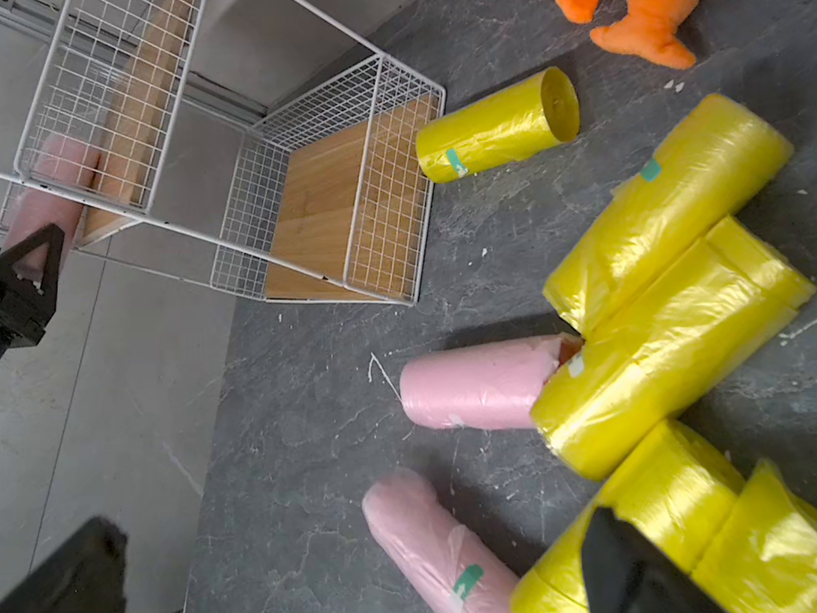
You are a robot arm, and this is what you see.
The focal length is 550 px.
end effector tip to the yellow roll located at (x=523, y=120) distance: 34 centimetres.
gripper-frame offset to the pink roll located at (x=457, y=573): Right: 5 centimetres; down: 24 centimetres; forward: 15 centimetres.
